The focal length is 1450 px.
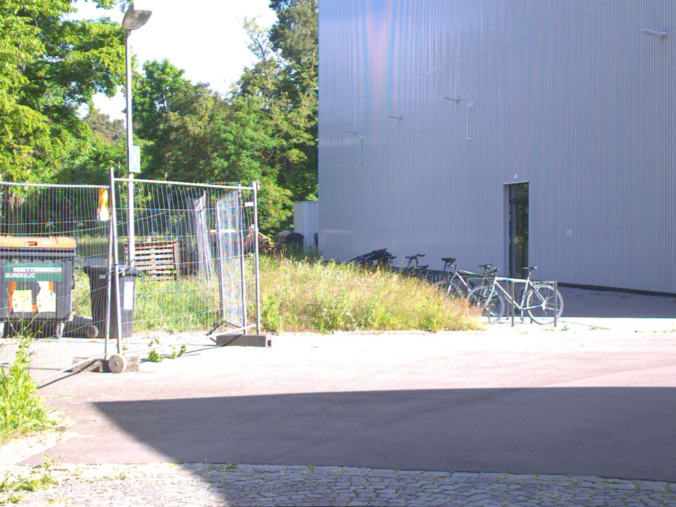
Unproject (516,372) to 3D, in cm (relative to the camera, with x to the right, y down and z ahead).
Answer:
(186, 123, 1506)

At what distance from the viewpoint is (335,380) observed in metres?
14.1

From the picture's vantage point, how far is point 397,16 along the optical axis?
59.1m

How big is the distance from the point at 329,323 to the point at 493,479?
13.4m

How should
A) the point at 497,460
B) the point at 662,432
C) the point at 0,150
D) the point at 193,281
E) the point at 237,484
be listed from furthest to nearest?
the point at 0,150 → the point at 193,281 → the point at 662,432 → the point at 497,460 → the point at 237,484

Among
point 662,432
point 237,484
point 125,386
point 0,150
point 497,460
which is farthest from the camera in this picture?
point 0,150

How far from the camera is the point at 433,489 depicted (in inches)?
330

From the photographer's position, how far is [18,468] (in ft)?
31.0

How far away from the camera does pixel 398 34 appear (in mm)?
59145

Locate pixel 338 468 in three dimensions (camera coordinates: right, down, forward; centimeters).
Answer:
(0, 133, 901)

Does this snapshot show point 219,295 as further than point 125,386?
Yes

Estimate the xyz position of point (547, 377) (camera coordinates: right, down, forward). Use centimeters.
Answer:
(211, 124, 1458)

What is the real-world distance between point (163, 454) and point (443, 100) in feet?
143

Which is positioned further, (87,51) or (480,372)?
(87,51)

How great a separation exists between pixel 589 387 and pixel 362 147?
172ft

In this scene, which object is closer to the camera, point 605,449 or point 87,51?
point 605,449

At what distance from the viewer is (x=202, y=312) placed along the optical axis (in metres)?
22.3

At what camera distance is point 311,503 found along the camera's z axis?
26.0 ft

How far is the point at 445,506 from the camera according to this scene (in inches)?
308

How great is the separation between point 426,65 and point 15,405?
148 feet

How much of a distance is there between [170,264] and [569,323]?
926cm

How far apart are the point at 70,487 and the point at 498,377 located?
6.83 metres

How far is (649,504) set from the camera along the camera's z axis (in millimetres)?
8069
